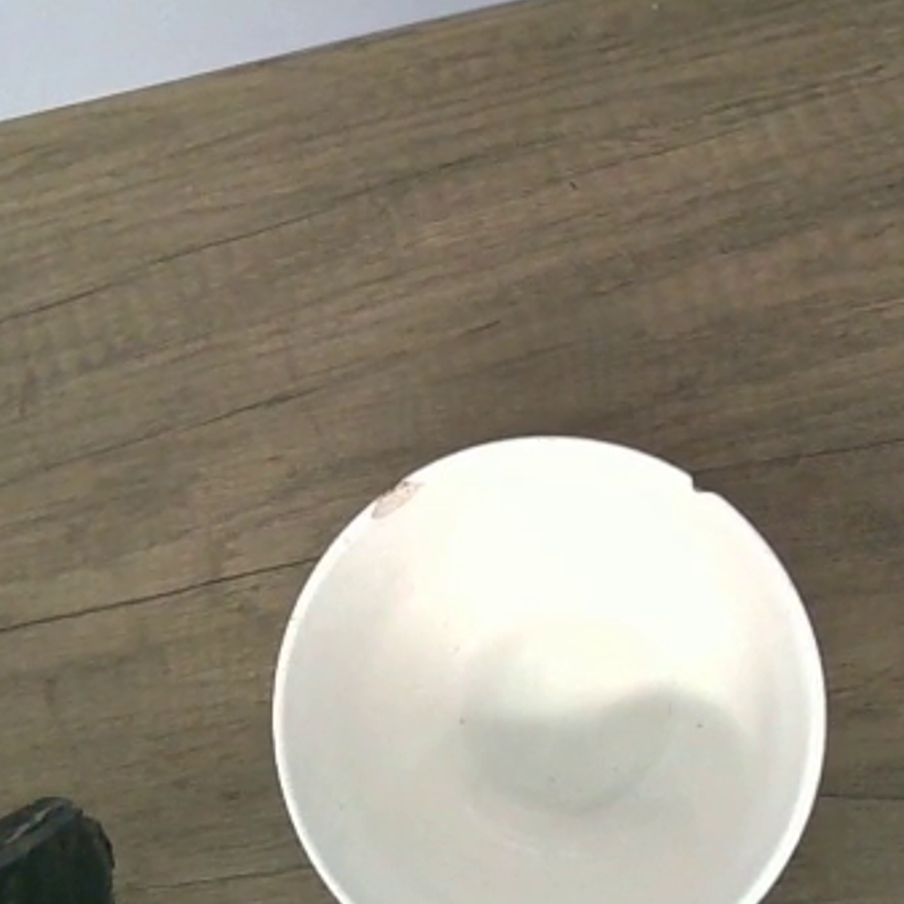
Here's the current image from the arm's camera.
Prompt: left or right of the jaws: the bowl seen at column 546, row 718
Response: left

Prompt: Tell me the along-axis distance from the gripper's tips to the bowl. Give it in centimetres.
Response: around 15.0 centimetres

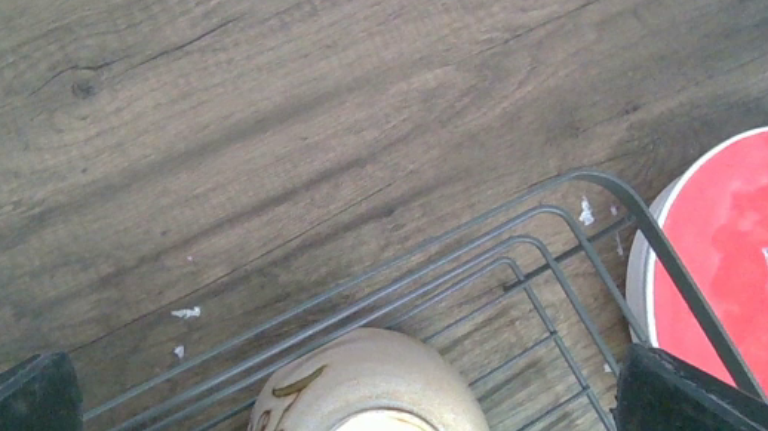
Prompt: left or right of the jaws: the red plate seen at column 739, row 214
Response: right

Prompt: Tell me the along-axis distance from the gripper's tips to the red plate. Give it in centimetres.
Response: around 20.8 centimetres

